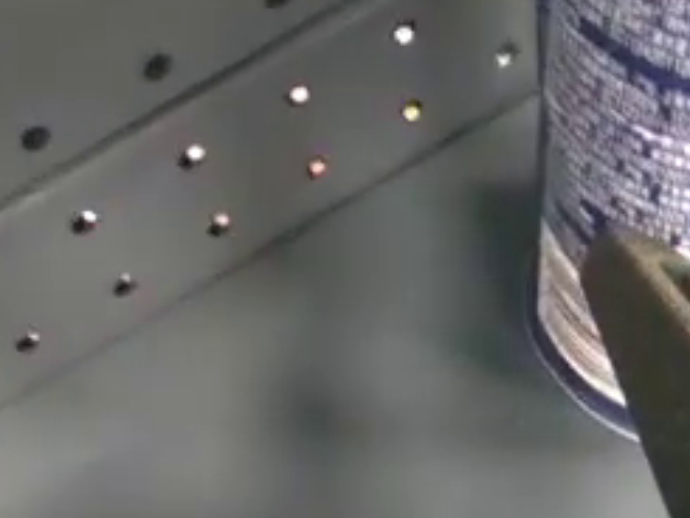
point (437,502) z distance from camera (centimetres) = 18
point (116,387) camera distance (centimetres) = 20
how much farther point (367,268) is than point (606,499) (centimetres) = 3
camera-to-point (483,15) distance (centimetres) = 20
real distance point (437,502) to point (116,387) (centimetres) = 7
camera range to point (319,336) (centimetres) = 20
